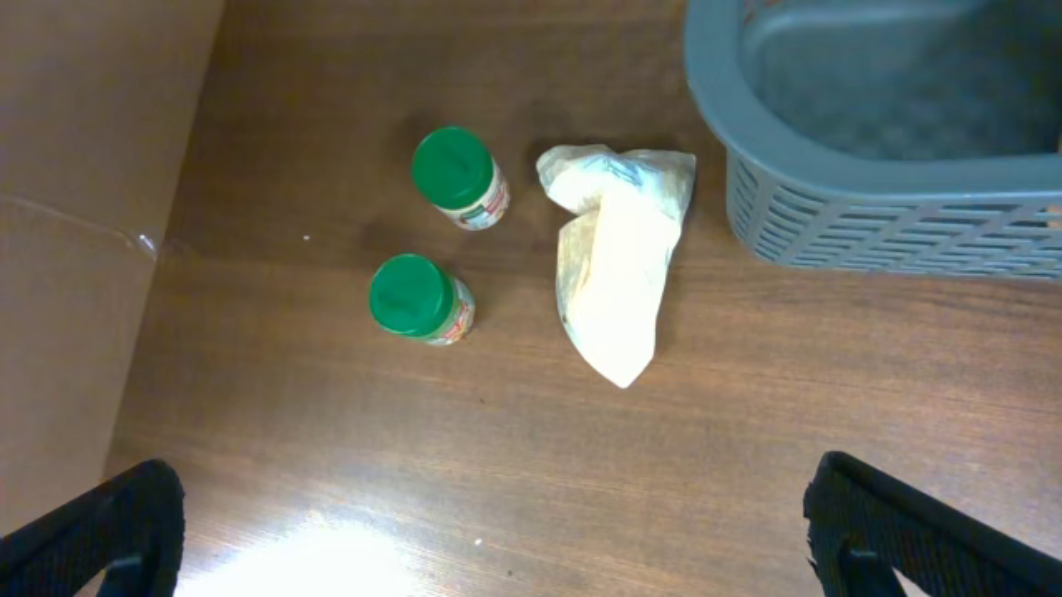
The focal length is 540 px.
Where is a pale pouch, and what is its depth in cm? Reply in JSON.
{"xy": [624, 191], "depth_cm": 43.7}
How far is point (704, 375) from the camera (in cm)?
44.6
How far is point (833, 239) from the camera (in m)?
0.31
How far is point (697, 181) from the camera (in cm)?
48.0
